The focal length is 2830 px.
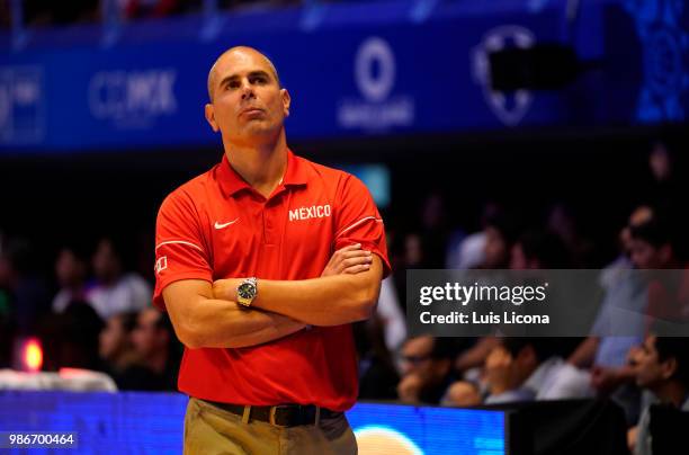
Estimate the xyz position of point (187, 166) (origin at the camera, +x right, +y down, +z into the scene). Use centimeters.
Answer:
(-156, -61, 2802)

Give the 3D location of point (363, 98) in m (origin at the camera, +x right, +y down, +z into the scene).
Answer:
(0.16, -1.12, 24.48)

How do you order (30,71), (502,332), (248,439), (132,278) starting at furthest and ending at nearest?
(30,71) → (132,278) → (502,332) → (248,439)

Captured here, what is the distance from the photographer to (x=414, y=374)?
14266 millimetres

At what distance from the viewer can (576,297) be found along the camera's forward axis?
11.3 m

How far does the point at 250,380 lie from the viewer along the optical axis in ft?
27.9

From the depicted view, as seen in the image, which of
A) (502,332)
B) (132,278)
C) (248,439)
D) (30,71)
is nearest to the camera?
(248,439)

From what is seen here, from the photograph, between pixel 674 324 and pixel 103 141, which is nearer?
pixel 674 324

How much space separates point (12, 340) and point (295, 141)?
24.0 feet

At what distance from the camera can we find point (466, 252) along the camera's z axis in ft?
71.2

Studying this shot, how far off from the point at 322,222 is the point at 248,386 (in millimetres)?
625

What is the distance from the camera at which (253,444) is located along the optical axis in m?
8.52

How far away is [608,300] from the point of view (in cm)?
1168

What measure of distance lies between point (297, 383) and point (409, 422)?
2.50 metres

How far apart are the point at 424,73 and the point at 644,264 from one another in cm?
989

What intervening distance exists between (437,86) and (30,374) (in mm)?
10403

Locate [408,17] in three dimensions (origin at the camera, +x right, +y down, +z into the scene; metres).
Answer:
(0.54, -1.79, 24.05)

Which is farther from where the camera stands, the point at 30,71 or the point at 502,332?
the point at 30,71

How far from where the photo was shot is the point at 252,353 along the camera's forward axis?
337 inches

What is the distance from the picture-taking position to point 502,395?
516 inches

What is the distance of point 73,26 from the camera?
1138 inches

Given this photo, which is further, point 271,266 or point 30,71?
point 30,71

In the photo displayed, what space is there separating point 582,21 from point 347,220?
1203cm
